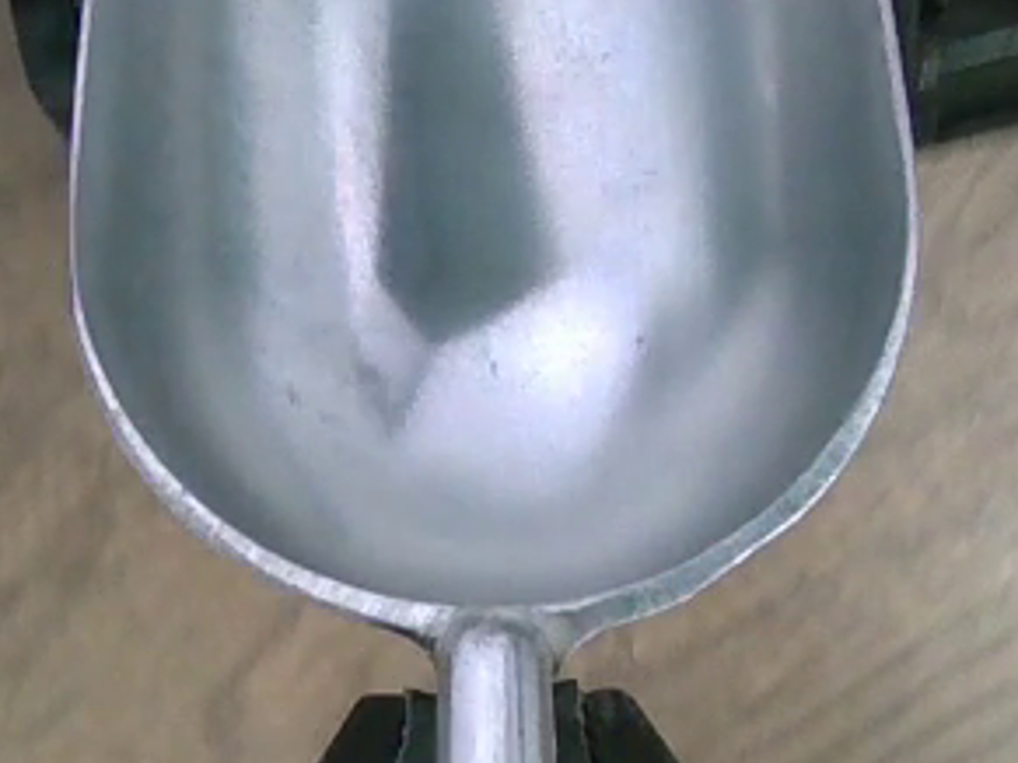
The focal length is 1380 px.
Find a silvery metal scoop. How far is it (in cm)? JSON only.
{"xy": [495, 145], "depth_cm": 11.0}
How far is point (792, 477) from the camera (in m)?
0.094
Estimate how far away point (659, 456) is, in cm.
10.0
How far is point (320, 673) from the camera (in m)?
0.294
